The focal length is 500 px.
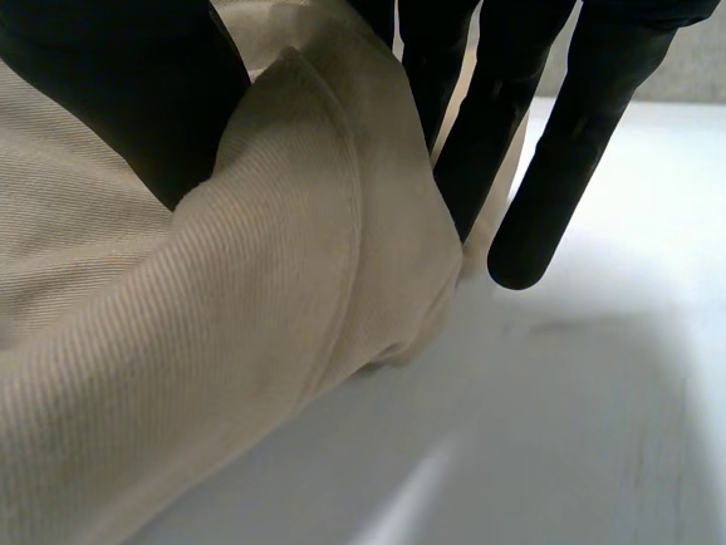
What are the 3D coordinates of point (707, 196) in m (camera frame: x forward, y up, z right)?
(0.261, 0.040, 0.184)

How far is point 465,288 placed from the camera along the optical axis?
0.600ft

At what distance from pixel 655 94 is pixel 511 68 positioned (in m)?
0.537

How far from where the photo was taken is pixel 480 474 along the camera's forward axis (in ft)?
0.363

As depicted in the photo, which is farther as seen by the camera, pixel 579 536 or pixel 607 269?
pixel 607 269

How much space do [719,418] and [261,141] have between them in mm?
127

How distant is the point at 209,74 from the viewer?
6.9 cm

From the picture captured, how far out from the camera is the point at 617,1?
0.305 ft

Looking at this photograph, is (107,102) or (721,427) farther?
(721,427)

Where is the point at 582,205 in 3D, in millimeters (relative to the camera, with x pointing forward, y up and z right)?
(255, 35, 113)

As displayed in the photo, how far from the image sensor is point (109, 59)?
0.061 metres

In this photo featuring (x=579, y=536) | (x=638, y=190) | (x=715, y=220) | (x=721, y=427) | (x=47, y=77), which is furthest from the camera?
(x=638, y=190)

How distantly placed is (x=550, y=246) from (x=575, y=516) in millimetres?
60

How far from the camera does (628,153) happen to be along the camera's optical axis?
34.3cm

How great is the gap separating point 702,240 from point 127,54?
0.762 feet

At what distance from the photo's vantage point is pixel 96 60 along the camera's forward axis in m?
0.060

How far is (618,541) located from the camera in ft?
0.309

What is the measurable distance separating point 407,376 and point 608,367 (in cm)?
5.7

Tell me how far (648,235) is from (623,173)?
98 mm

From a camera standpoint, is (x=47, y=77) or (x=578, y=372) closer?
(x=47, y=77)

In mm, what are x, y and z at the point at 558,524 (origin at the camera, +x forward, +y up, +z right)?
(98, -51, 39)

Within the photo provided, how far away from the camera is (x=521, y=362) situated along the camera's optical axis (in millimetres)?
144

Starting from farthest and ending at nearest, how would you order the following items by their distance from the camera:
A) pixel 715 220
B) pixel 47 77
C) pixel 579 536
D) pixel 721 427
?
pixel 715 220
pixel 721 427
pixel 579 536
pixel 47 77
